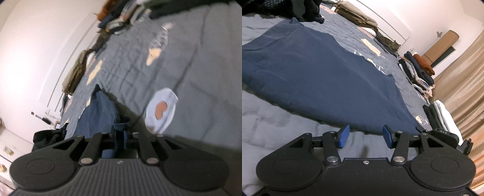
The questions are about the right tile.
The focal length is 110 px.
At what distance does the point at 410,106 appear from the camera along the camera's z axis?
522 millimetres

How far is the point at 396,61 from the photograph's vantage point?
3.835 feet

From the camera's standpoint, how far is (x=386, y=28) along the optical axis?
1.54 m

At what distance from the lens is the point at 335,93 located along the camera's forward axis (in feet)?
0.69

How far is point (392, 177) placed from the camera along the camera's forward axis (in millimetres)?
47

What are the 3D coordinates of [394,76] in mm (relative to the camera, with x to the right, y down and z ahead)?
(167, -142, 661)

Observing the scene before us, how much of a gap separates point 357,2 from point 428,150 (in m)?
1.81

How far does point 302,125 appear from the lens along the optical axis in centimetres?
14.5

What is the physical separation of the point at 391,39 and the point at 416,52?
65.3cm

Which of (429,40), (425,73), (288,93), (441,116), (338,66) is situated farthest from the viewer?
(429,40)

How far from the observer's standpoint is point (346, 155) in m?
0.16

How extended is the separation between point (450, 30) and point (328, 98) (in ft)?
8.61

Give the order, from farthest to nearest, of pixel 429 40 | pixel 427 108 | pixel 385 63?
pixel 429 40, pixel 385 63, pixel 427 108

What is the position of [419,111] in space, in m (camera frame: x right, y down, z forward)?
(0.301, 0.067, 0.586)

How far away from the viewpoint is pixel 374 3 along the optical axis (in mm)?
1220

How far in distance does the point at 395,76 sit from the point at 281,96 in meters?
0.65

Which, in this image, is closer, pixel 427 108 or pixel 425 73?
pixel 427 108

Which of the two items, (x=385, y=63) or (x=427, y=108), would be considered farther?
(x=385, y=63)

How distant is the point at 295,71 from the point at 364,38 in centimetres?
86.9

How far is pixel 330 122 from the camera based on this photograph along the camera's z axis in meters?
0.18

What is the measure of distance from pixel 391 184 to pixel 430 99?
1.95 m

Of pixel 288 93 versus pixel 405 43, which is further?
pixel 405 43

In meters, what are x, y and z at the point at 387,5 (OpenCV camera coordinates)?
(0.325, -1.456, 1.277)
